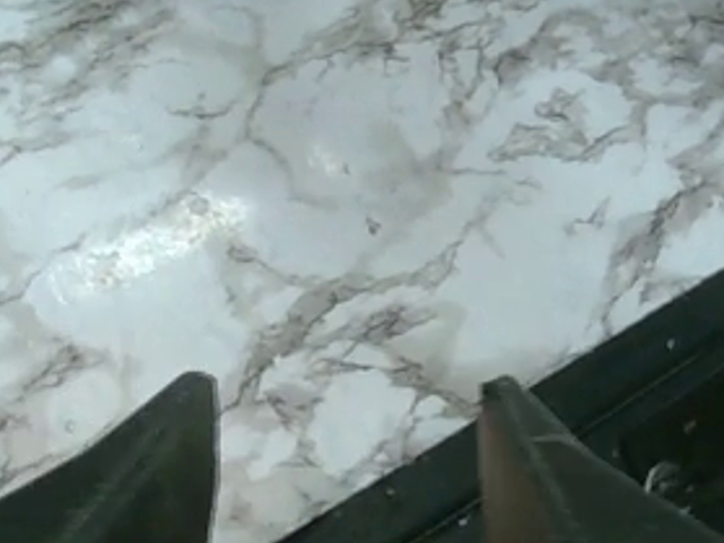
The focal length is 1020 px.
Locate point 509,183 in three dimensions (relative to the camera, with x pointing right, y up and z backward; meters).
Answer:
(0.079, 0.047, -0.540)

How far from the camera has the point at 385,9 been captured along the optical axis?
1.757ft

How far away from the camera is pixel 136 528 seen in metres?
0.100

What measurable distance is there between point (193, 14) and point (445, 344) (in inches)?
8.00

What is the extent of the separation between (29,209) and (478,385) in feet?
0.750

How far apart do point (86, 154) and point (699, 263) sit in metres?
0.339

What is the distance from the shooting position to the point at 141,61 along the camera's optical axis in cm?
48.2

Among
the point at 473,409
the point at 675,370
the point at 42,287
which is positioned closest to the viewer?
the point at 42,287

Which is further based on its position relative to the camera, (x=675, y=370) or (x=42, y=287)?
(x=675, y=370)

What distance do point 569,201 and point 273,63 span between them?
0.575ft

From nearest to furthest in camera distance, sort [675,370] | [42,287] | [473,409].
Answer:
[42,287], [473,409], [675,370]

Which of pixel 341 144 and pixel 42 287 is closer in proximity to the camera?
pixel 42 287

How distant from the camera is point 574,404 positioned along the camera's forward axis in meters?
0.527

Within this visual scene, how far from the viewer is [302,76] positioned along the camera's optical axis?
1.673 ft

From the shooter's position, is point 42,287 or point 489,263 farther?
point 489,263

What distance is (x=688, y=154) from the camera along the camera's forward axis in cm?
58.8

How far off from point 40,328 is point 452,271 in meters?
0.201

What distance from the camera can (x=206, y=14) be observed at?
49.9cm

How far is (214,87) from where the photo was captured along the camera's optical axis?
0.492 meters

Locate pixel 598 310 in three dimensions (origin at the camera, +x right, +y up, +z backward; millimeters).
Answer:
(127, -21, -543)

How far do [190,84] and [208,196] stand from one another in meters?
0.056

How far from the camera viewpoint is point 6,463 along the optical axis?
424 mm

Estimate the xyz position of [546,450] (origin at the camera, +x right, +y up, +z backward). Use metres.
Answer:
(0.020, -0.020, -0.111)
